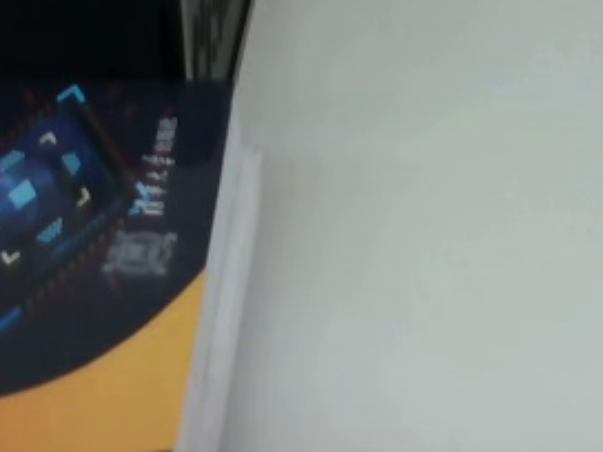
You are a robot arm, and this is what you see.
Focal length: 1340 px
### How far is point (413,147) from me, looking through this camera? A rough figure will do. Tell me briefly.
42 cm or so.

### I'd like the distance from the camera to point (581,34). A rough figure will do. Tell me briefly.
It's 48 cm away.

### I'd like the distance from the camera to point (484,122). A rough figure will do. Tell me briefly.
Point (484,122) sits about 43 cm away.

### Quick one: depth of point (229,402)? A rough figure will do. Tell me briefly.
34 cm from the camera.

